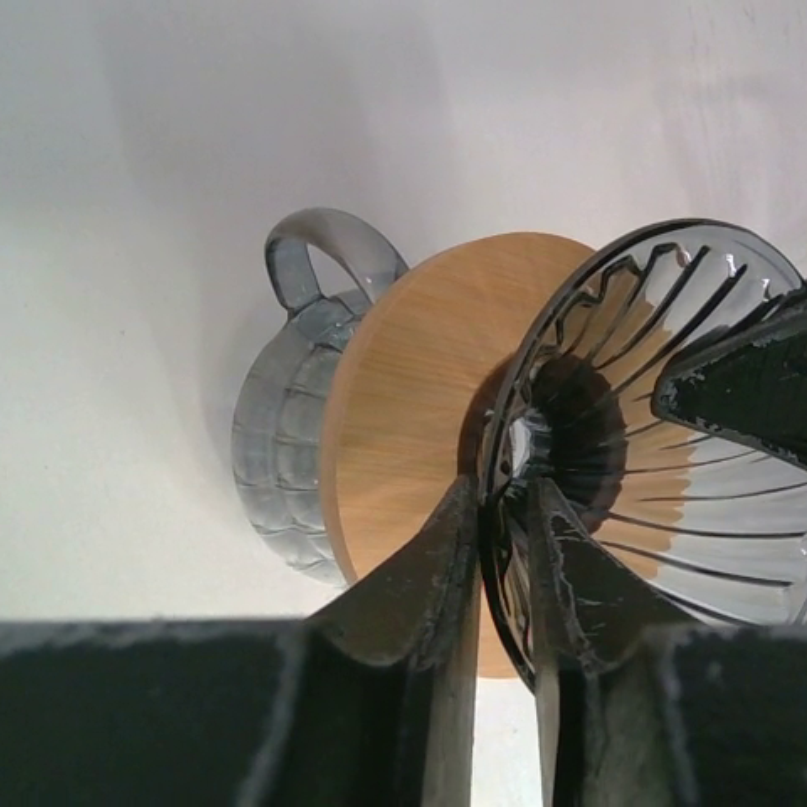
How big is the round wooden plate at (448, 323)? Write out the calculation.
Physical size: about 8.8 cm
Edges: (328, 530), (509, 233)
Size in pixels = sqrt((509 - 328)^2 + (530 - 233)^2) = 348 px
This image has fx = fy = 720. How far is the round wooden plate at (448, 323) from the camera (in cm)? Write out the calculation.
Depth = focal length * physical size / size in pixels = 720 * 8.8 / 348 = 18.2 cm
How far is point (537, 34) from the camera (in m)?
0.319
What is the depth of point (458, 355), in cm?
18.4
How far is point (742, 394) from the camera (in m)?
0.171
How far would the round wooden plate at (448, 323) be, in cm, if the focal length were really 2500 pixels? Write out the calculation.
Depth = focal length * physical size / size in pixels = 2500 * 8.8 / 348 = 63.2 cm
